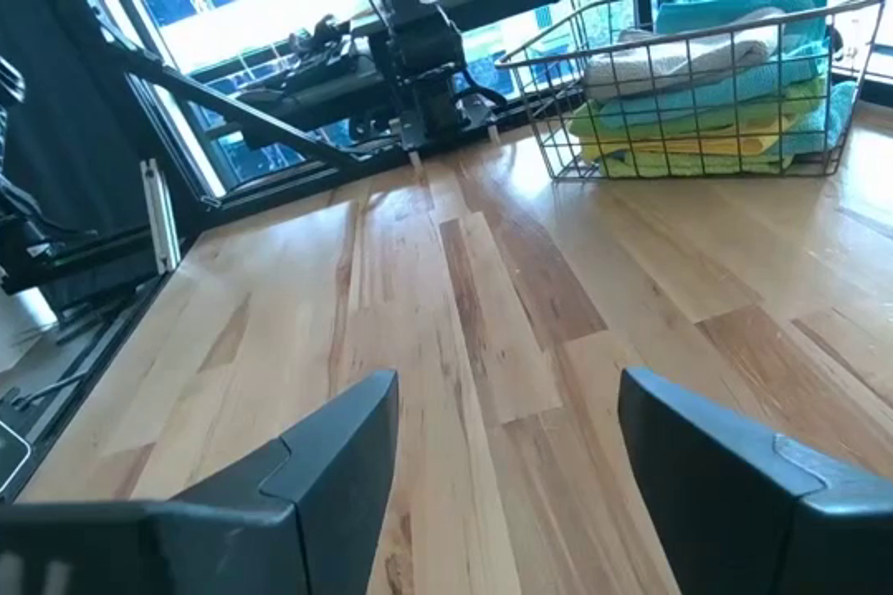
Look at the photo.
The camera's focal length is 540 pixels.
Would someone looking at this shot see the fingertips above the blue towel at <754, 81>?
No.

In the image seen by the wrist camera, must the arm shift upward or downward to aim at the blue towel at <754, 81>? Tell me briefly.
Shift up.

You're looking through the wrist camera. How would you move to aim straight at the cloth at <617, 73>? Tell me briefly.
The move is 11.2cm to the right and 7.7cm up.

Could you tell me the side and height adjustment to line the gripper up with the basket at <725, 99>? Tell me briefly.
18.7cm to the right and 5.7cm up.

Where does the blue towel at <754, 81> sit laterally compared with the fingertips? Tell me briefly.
Probably 20.3cm to the right.

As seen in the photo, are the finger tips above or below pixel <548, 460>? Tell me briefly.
The finger tips appear above pixel <548, 460> in the photo.

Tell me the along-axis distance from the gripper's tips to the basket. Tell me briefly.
The basket: 34.4cm.

